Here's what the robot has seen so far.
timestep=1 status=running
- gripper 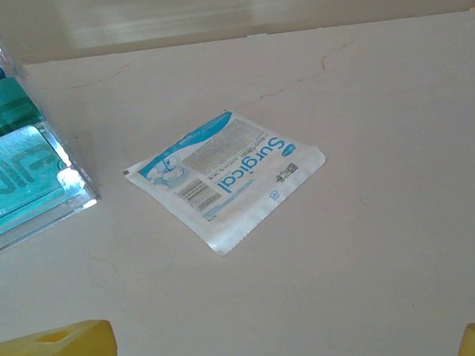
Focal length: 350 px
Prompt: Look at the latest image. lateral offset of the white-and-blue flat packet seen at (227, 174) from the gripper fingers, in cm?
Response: Left 4.1 cm

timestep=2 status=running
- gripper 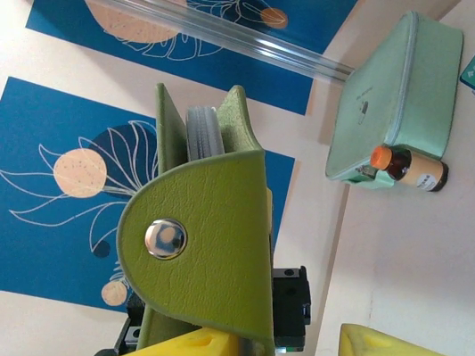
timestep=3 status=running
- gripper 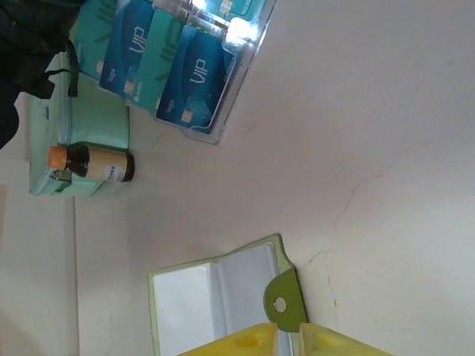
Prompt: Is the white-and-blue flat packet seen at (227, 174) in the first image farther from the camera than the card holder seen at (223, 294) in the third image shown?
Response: No

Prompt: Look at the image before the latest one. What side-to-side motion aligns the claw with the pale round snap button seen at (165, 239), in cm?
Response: Left 2.9 cm

